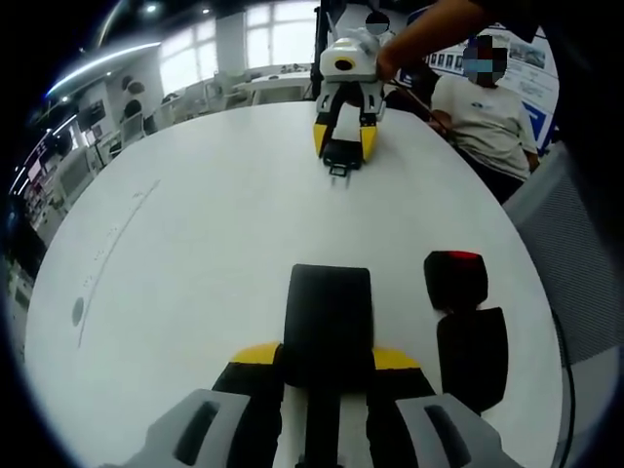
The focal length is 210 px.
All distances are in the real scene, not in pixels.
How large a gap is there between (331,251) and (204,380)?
0.145m

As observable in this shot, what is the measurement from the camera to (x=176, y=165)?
0.293 metres

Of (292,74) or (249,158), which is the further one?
(292,74)

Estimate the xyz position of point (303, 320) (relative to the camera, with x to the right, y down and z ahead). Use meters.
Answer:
(-0.009, 0.037, 0.103)

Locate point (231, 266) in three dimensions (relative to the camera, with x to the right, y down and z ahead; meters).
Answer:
(-0.076, 0.014, 0.163)

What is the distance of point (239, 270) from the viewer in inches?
6.36

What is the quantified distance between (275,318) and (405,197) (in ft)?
0.631

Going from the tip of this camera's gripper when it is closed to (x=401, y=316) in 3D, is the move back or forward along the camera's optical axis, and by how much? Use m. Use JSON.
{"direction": "forward", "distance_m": 0.024}

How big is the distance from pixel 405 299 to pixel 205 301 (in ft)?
0.518

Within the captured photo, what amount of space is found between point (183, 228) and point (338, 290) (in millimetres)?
187

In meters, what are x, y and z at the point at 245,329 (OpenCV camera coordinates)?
(-0.054, 0.056, 0.132)

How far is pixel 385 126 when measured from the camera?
1.282 ft

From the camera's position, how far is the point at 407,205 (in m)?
0.215

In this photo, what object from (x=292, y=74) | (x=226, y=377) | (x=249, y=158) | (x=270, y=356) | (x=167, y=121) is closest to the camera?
(x=226, y=377)

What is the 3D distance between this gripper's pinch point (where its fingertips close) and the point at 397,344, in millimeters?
51

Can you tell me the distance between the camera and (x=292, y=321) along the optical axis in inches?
4.06

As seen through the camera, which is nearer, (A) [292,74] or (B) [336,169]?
(B) [336,169]

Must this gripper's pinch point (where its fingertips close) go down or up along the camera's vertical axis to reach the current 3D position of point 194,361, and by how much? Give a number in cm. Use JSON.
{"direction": "down", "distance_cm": 2.2}

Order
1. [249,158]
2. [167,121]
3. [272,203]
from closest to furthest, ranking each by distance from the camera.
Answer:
[272,203], [249,158], [167,121]

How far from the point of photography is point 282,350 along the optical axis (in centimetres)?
9.6

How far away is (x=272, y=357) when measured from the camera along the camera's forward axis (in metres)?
0.088

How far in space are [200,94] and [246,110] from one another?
3357mm

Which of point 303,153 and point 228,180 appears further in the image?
point 303,153

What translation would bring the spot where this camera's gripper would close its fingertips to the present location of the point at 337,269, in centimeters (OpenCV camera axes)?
(0.6, -4.7, 0.7)

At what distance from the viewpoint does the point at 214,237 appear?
18.4cm

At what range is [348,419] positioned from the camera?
0.095 meters

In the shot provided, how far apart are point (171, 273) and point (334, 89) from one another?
1.030 feet
